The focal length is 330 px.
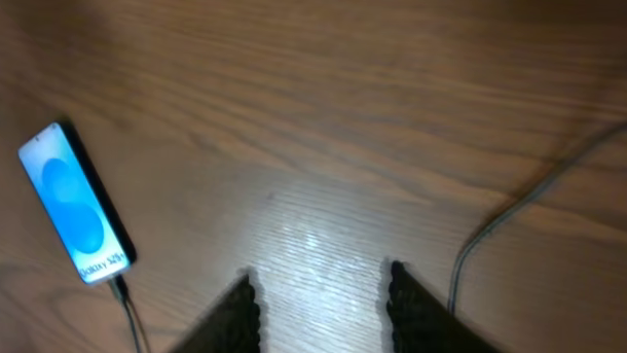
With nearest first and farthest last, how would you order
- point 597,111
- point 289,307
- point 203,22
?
point 597,111, point 203,22, point 289,307

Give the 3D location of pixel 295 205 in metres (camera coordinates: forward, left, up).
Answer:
(0.270, 0.015, -0.023)

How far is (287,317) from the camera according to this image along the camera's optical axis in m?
0.292

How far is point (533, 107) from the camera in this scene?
213 mm

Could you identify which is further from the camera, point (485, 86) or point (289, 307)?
point (289, 307)

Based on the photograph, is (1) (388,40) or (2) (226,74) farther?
(2) (226,74)

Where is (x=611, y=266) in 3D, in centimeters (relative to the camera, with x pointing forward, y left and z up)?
(21.7, -19.5, -5.9)

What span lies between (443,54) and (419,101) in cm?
3.4

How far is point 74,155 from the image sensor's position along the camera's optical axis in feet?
1.028

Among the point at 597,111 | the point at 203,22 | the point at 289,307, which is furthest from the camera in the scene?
the point at 289,307

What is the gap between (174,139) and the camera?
291 mm

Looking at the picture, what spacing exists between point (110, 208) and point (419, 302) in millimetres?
336

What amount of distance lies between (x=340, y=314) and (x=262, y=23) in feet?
0.785

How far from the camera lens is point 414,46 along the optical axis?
0.740 feet

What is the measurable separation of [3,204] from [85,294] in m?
0.138

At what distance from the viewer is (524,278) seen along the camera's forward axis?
233 mm

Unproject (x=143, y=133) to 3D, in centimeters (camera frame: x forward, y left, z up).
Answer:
(29.8, 15.3, 3.9)

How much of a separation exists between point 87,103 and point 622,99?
1.354ft

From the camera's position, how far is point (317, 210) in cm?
26.6

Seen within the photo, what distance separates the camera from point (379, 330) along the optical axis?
10.61 inches

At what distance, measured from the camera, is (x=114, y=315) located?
1.150ft

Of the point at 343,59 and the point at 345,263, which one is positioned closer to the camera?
the point at 343,59

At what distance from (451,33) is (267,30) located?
0.130m
